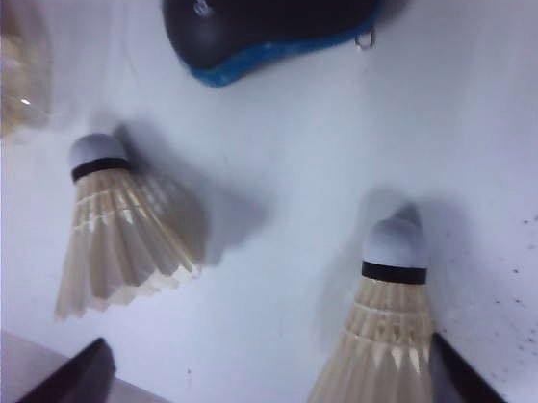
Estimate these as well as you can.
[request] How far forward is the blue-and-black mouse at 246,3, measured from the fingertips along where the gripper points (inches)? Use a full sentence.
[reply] Moving straight along its axis, the tool tip reaches the level of the blue-and-black mouse at 246,3 after 4 inches.
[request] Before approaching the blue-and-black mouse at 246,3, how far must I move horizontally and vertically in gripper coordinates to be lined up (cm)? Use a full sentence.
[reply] To center the blue-and-black mouse at 246,3 on the tool axis, the gripper moves 2 centimetres left and 5 centimetres up.
